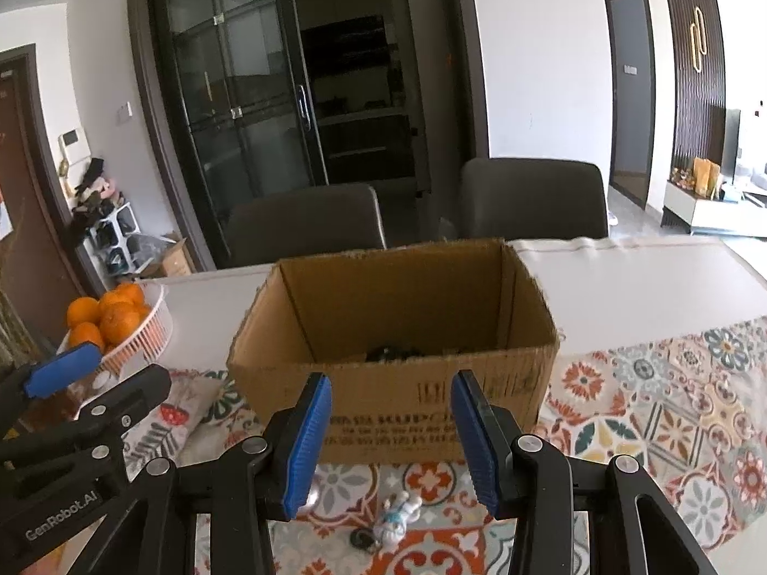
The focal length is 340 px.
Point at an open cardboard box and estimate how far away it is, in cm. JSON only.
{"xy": [395, 387], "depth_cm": 21.9}
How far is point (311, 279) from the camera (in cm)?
34.6
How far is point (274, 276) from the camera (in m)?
0.322
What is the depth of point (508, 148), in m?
1.266
